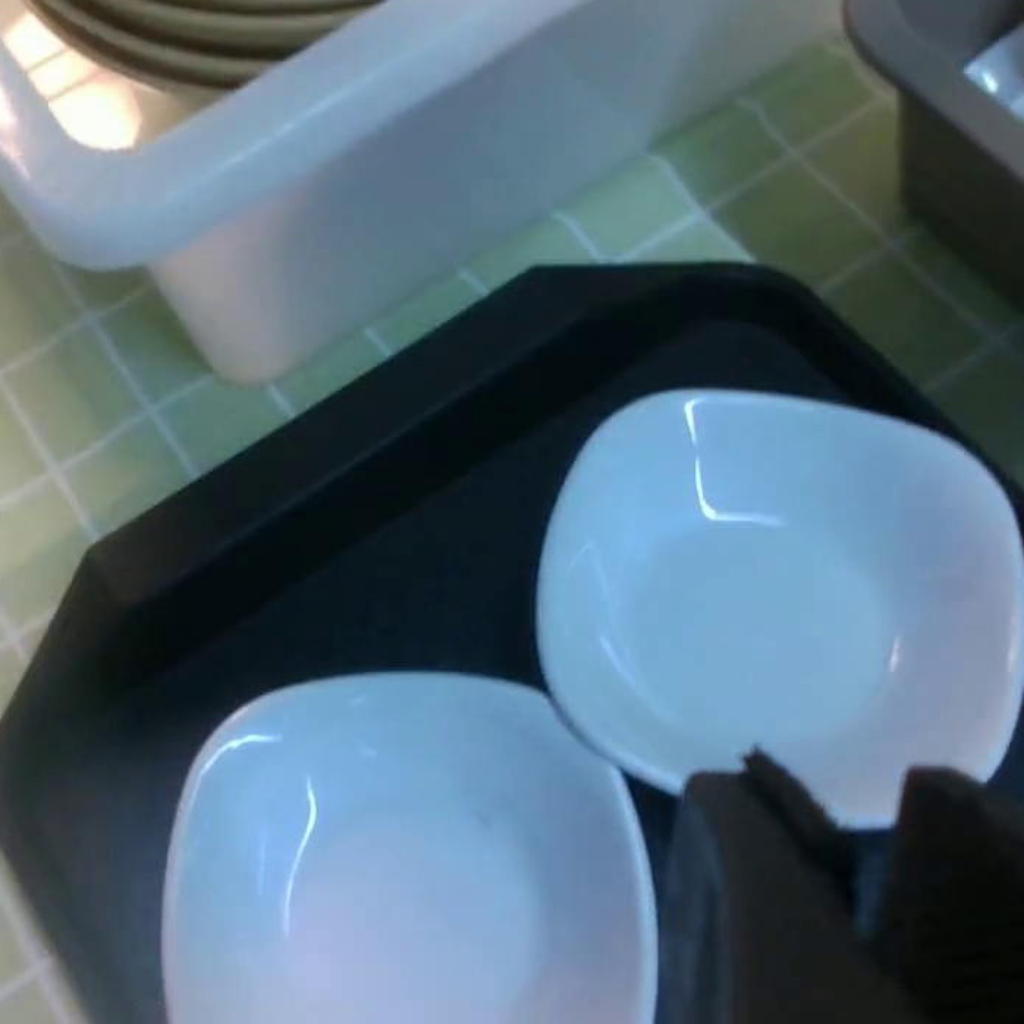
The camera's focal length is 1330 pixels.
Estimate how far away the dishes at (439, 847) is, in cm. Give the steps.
Physical size: about 12.7 cm
Endpoints: (169, 847), (644, 847)
Size in pixels = 644 - 169 = 475 px
Depth = focal length * physical size / size in pixels = 1330 * 12.7 / 475 = 35.6 cm
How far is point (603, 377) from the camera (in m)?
0.428
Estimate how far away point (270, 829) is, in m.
0.377
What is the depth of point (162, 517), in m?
0.402
